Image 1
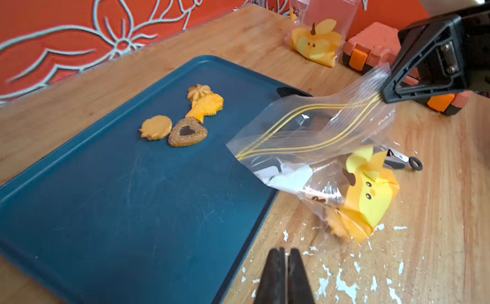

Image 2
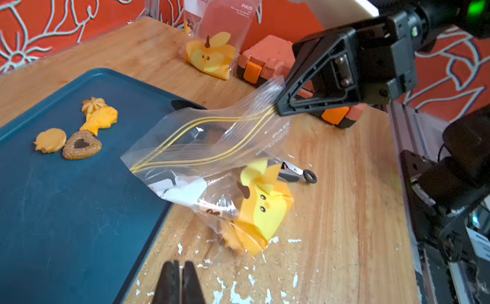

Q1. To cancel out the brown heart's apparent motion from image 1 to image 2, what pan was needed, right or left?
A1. Left.

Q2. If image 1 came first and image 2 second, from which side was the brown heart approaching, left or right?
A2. Right.

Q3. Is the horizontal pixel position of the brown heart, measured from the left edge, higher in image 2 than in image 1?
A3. No.

